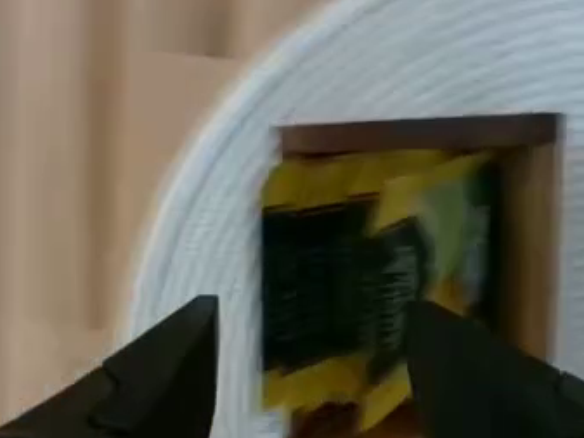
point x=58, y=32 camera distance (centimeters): 19.9
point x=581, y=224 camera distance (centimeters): 19.8
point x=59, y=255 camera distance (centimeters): 21.2
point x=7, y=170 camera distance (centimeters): 20.8
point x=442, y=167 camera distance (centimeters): 13.9
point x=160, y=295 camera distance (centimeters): 21.1
